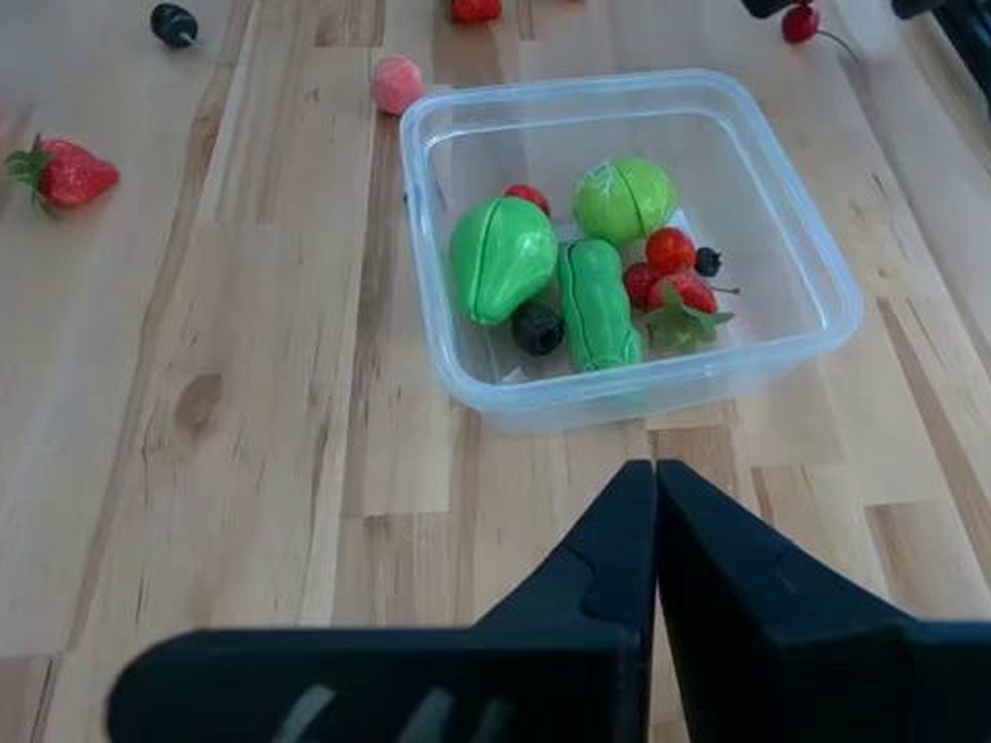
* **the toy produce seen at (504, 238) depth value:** 30.2 cm
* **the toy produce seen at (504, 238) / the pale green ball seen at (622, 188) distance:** 6.7 cm
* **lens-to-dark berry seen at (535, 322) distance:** 31.5 cm
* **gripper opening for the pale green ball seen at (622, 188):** 4.8 cm
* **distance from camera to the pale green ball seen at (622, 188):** 32.9 cm
